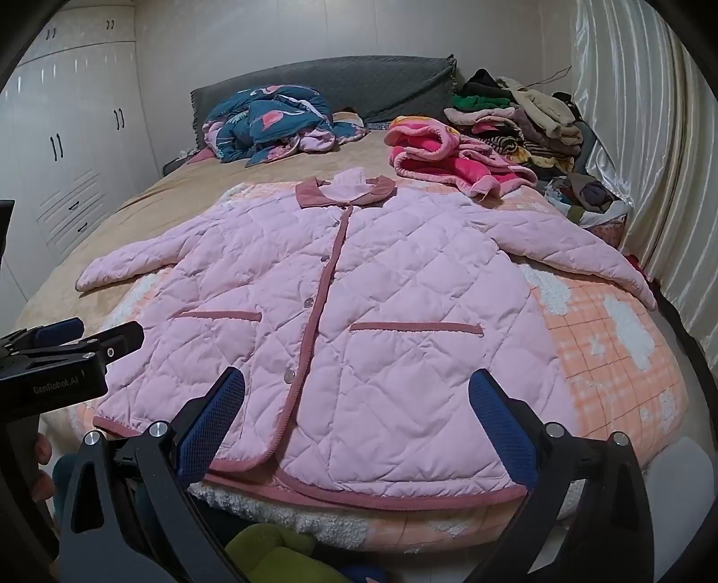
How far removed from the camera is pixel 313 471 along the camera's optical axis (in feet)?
0.610

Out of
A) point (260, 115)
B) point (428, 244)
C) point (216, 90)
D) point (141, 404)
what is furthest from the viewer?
point (216, 90)

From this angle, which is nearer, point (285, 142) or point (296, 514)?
point (296, 514)

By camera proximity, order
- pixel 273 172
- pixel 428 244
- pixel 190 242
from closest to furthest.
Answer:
pixel 428 244, pixel 190 242, pixel 273 172

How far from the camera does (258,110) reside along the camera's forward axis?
1.101 metres

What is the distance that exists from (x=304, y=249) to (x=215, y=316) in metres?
0.177

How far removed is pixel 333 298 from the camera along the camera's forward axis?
1.067 feet

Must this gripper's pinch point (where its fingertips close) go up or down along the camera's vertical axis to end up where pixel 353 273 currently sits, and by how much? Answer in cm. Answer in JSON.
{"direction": "up", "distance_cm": 6.4}

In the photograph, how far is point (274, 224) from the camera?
0.480 metres

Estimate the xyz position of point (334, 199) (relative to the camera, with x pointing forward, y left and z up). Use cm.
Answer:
(57.6, 4.9, 20.7)

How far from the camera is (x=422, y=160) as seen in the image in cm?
76.9

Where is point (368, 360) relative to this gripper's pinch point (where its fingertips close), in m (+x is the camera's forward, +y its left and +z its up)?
(0.126, -0.010, -0.026)

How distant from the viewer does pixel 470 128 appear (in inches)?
56.29

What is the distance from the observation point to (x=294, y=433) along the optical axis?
0.694 ft

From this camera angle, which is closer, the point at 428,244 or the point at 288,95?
the point at 428,244

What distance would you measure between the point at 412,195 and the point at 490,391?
1.801ft

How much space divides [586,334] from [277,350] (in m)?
0.405

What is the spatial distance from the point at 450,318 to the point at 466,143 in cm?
76.4

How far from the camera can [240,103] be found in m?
1.275

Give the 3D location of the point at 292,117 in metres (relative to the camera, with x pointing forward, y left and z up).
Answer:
(1.105, 0.311, 0.853)

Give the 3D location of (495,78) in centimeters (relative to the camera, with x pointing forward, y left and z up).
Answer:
(138.8, -103.8, 162.6)

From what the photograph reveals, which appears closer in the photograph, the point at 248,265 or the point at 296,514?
the point at 296,514

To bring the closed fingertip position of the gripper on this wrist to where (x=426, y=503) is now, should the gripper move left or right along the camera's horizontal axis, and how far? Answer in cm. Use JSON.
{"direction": "right", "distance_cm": 5.2}

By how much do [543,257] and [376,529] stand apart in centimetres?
44.7

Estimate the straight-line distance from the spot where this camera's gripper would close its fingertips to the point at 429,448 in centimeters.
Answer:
11.6

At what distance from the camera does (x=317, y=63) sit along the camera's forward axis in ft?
5.098

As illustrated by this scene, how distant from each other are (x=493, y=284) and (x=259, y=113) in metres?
1.357
